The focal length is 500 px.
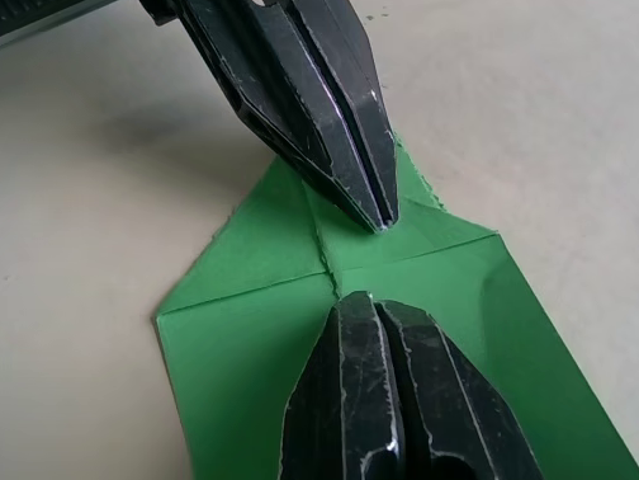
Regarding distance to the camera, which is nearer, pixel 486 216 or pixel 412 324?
pixel 412 324

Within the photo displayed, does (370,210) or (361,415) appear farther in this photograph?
(370,210)

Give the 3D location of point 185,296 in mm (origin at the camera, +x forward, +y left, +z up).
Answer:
(109, 29, -12)

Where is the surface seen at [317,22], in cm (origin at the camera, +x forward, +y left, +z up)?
(10.4, 0.0, 4.5)

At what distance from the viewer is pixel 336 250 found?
0.377 feet

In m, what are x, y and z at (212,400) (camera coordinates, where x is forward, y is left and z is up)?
(0.096, 0.021, -0.031)

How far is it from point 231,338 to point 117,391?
0.078 ft

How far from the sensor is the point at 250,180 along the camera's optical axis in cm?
12.6

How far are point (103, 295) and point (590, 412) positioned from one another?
102 millimetres

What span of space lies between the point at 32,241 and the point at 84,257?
0.046 ft

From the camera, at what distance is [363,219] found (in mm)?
113

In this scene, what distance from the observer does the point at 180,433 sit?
0.092 m

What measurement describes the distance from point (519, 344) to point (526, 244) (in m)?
0.026

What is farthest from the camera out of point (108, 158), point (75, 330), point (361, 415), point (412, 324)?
point (108, 158)

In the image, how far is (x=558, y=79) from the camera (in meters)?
0.143

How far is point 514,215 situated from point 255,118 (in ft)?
0.212

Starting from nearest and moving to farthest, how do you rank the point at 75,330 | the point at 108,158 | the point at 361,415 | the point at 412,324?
the point at 361,415 < the point at 412,324 < the point at 75,330 < the point at 108,158

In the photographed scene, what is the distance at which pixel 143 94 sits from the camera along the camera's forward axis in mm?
140

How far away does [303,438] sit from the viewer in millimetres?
61

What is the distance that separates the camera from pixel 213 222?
0.390 ft

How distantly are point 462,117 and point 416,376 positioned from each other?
91 mm

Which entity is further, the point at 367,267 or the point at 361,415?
the point at 367,267

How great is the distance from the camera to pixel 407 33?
6.15 inches
